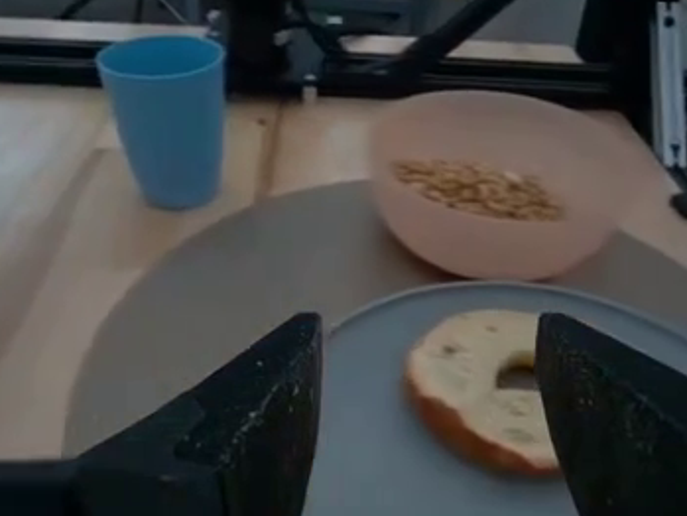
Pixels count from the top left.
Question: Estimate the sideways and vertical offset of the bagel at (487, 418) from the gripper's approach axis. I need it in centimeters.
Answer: To line the gripper up with the bagel at (487, 418) in its own frame, it should move 3.7 centimeters to the right and 11.7 centimeters down.

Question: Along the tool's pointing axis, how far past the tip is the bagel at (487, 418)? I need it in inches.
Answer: Only counting the approach direction, the bagel at (487, 418) is forward of the fingertip plane by 5.6 inches.

